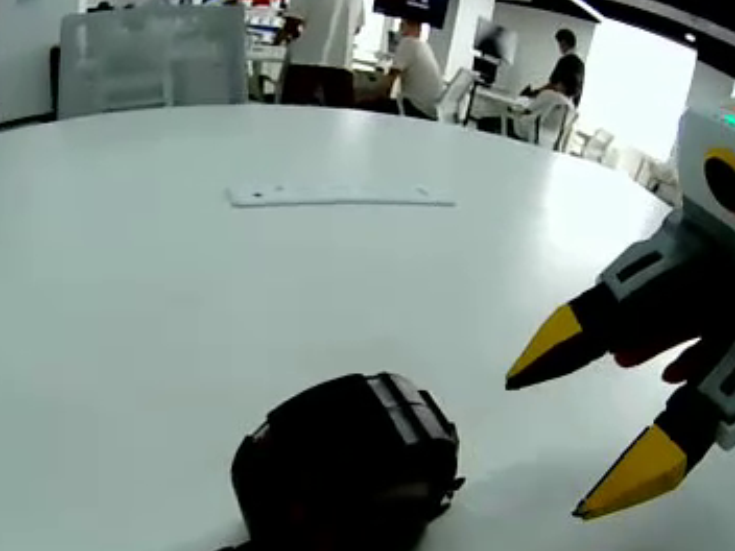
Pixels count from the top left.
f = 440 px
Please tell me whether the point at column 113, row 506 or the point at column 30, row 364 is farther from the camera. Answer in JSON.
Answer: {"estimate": "point at column 30, row 364"}
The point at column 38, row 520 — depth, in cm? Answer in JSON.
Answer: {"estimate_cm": 13.6}
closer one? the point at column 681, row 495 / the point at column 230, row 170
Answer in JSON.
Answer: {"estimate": "point at column 681, row 495"}
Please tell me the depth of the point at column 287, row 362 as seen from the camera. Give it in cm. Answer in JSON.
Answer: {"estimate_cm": 26.2}
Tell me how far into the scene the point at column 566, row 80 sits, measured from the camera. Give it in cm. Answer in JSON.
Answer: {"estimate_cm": 325.5}
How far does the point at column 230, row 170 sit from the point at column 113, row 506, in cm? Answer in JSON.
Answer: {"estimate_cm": 44.3}
